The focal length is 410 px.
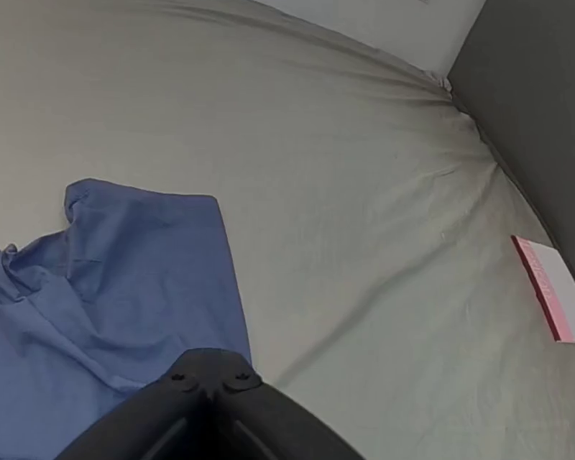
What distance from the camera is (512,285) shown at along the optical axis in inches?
21.82

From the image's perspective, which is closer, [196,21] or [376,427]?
[376,427]

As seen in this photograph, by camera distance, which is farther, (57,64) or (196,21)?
(196,21)

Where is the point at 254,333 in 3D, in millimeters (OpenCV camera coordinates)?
(-26, 87, 339)

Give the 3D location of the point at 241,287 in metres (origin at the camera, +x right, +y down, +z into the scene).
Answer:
(-0.041, 0.052, 0.365)

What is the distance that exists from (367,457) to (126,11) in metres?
0.824

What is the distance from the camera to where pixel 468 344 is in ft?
1.423

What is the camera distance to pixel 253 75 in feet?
2.229

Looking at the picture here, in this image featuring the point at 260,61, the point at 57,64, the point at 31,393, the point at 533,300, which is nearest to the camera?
the point at 31,393

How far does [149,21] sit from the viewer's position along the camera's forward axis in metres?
0.692

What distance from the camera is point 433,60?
116.9 cm

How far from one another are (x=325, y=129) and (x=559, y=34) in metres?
0.638

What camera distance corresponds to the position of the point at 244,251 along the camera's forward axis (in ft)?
1.299

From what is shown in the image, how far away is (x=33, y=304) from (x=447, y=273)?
1.523ft

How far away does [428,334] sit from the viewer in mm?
421

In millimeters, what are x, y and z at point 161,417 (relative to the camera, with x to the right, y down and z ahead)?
(-25, 41, 79)

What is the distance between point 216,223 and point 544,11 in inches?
37.34

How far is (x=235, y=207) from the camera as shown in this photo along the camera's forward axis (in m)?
0.433

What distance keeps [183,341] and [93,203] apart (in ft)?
0.501

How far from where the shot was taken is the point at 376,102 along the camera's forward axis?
0.814 meters

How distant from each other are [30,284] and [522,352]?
548mm

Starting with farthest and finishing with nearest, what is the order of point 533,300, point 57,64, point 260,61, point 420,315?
point 260,61, point 533,300, point 57,64, point 420,315

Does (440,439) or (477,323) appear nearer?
(440,439)
